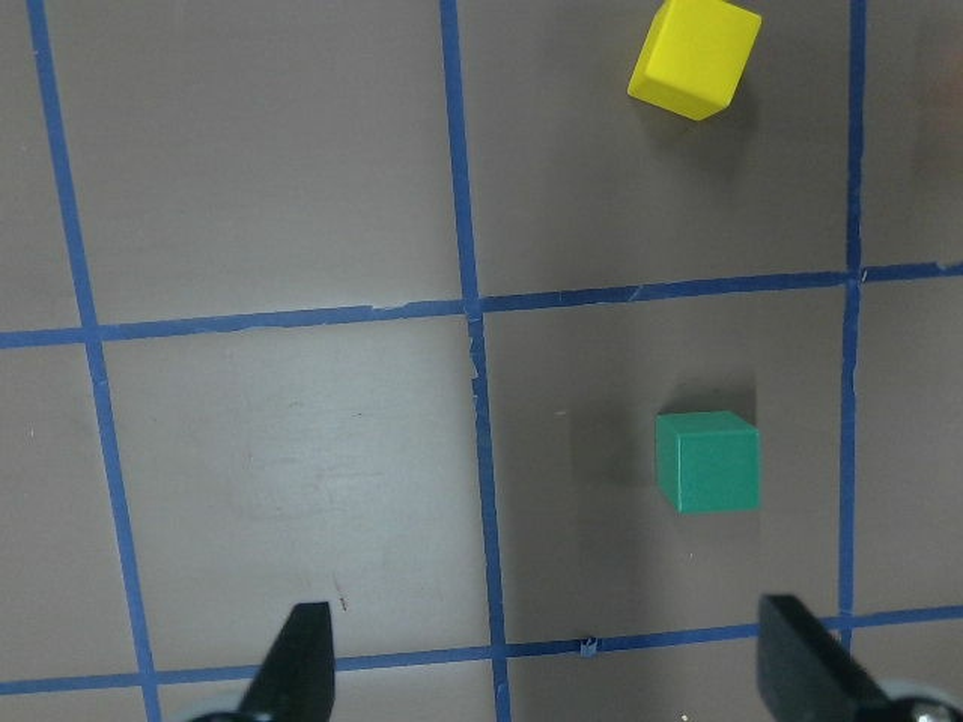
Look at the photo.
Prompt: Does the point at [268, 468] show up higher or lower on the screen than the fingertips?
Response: higher

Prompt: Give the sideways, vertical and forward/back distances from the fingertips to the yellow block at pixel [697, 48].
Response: right by 9.9 centimetres / up by 20.0 centimetres / forward by 23.6 centimetres

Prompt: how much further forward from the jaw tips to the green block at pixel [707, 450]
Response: 25.0 centimetres

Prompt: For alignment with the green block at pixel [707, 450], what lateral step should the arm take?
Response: right by 11.6 centimetres

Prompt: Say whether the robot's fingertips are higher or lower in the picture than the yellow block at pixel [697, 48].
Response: lower

